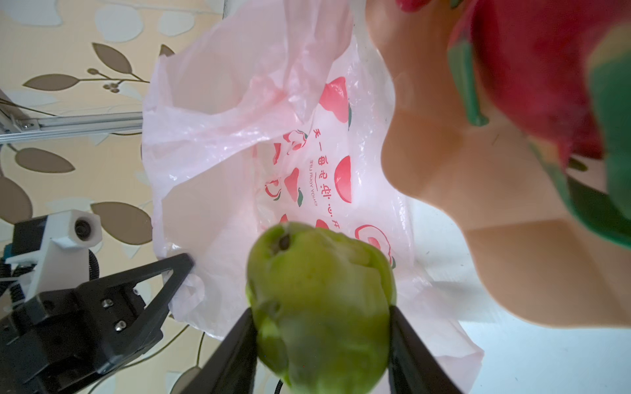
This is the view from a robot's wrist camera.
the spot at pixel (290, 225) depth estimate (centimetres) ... 9.3
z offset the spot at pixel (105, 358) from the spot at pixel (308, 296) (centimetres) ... 9.3
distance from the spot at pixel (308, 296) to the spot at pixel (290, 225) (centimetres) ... 2.8
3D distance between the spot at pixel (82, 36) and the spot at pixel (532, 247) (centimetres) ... 70.8
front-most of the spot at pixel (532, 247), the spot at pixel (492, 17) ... spot at pixel (492, 17)
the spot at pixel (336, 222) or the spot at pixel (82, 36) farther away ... spot at pixel (82, 36)
